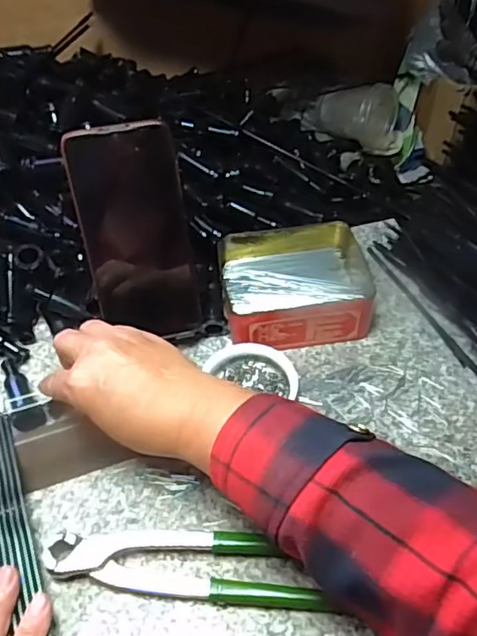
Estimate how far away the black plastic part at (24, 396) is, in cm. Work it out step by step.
Endpoints: (11, 359), (27, 431)
Actual span ≈ 5.7 cm
Apparent span = √((27 - 11)² + (431 - 359)²) = 74 px
Focal length ≈ 570 px
Distance from the camera = focal length × actual span / apparent span = 570 × 5.7 / 74 = 43.9 cm
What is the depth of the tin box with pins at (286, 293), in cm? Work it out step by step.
Endpoints: (221, 283), (374, 283)
Actual span ≈ 13.1 cm
Apparent span = 374 - 221 = 153 px
Distance from the camera = focal length × actual span / apparent span = 570 × 13.1 / 153 = 48.8 cm
